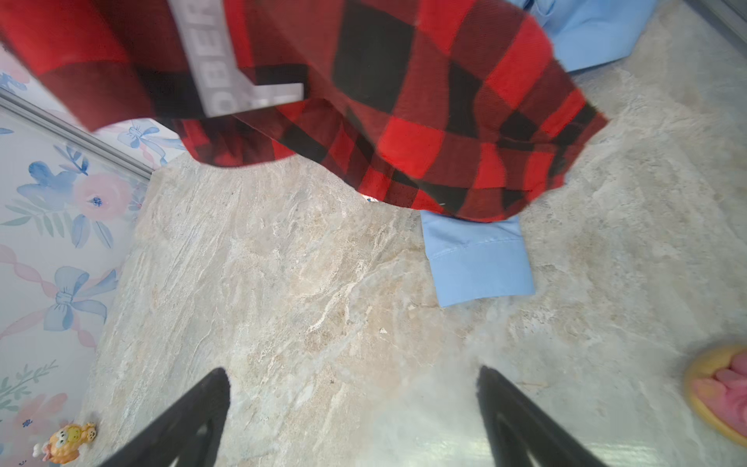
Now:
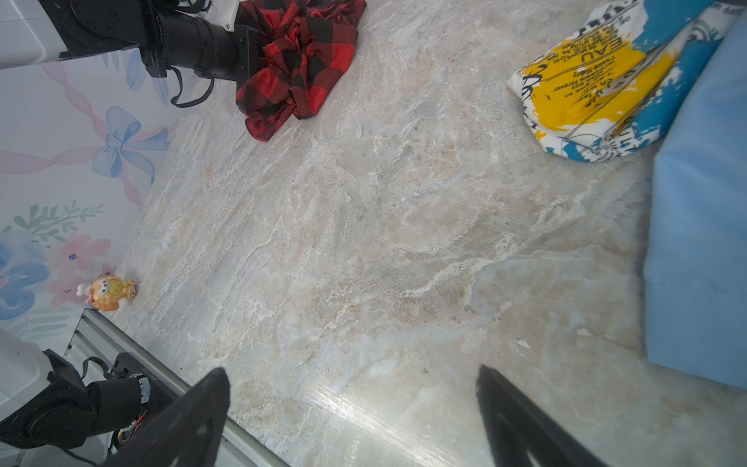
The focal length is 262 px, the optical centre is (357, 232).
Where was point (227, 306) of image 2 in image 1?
hidden
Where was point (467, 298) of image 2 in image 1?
[347, 315]
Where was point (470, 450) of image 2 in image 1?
[368, 426]
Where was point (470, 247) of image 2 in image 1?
[342, 278]
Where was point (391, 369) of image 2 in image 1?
[310, 392]
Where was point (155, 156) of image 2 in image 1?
[105, 297]
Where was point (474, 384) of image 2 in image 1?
[362, 375]
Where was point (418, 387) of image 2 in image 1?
[329, 397]
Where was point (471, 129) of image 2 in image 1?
[329, 199]
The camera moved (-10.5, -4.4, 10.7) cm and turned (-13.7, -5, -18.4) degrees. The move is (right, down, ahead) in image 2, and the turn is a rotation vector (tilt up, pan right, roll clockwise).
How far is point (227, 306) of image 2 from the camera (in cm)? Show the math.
In image 1: hidden, so can't triangulate
Depth ≈ 38.3 cm
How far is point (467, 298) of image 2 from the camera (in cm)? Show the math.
In image 1: (347, 315)
Lens distortion: small
Without the rotation = (347, 315) rotated by (13.7, 5, 18.4) degrees = (355, 247)
Parallax in x = 355 − 467 = -112 px
Pixels from centre = 355 − 357 = -2 px
Depth = (focal length × move right − pixels from centre × move ahead) / parallax = (262 × (-10.5) − (-2) × 10.7) / (-112) = (-2751 − (-21.4)) / (-112) = -2729.6 / (-112) = 24.4 cm
